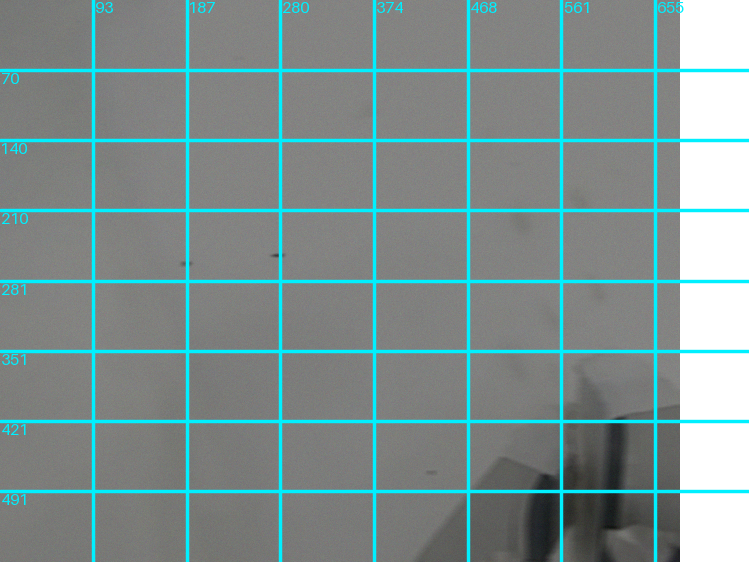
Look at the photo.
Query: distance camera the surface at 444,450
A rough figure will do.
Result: 17 cm
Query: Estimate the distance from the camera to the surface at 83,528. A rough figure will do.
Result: 19 cm
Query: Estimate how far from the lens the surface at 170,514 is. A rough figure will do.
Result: 18 cm
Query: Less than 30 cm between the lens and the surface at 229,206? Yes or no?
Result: yes
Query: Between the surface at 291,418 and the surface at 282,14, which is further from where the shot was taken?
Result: the surface at 282,14
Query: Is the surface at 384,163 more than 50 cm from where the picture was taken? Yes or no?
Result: no
